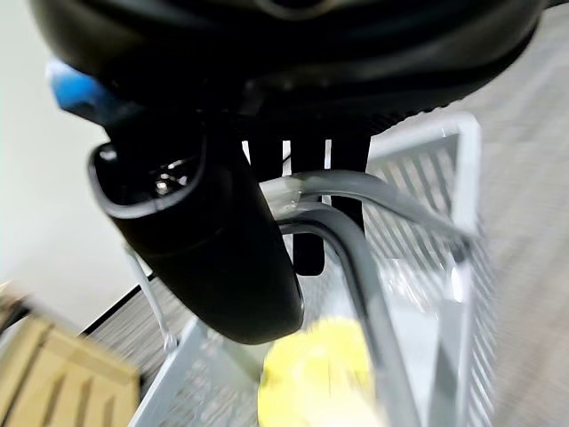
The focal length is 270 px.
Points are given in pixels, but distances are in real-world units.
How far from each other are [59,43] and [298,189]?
6.5cm

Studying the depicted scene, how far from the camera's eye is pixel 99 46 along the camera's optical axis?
42 mm

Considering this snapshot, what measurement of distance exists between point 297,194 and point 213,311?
46mm

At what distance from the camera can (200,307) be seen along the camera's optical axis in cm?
6.2

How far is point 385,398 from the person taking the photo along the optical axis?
0.465ft

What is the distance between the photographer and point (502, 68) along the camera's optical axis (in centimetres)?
5.4

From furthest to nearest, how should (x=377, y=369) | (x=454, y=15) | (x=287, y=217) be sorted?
(x=377, y=369) → (x=287, y=217) → (x=454, y=15)

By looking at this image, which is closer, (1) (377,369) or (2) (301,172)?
(2) (301,172)

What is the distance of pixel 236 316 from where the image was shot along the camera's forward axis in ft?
0.22

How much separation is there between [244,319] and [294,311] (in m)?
0.01

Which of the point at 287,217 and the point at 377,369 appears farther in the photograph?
the point at 377,369

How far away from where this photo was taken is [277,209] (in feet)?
0.29

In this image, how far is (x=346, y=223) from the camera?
9.3 centimetres

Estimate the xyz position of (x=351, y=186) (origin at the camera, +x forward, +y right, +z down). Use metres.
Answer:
(0.090, 0.023, -0.012)

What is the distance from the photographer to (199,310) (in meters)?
0.06

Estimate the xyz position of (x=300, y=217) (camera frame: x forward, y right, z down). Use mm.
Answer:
(90, 6, -2)

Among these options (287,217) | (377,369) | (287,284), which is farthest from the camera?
(377,369)

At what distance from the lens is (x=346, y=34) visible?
42 millimetres

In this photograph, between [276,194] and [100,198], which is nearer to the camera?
[100,198]

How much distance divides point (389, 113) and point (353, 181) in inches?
1.30

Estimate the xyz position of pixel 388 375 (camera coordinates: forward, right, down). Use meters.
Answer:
(0.132, 0.052, 0.075)

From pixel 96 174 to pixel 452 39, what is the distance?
0.07 metres

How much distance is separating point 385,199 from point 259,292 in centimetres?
6.9
